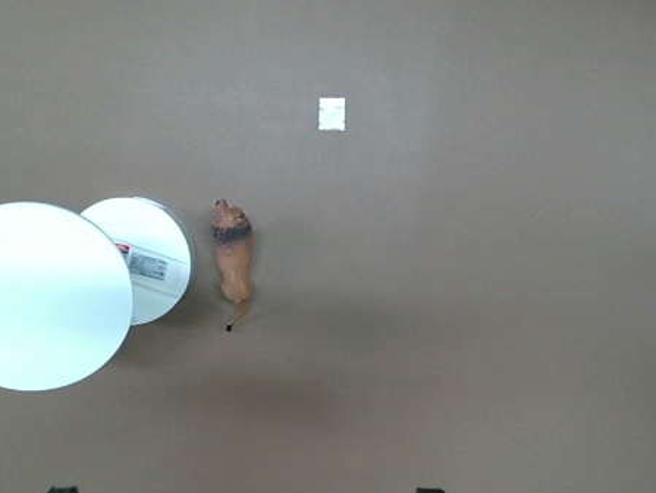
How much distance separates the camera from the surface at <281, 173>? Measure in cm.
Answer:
54.5 cm
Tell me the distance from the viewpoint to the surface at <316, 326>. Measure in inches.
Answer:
22.2 in
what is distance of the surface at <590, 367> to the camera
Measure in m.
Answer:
0.598 m
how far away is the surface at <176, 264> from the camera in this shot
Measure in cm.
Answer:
51.6 cm
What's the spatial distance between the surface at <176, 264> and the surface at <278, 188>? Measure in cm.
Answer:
12.0 cm
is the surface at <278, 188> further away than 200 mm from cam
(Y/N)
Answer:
Y
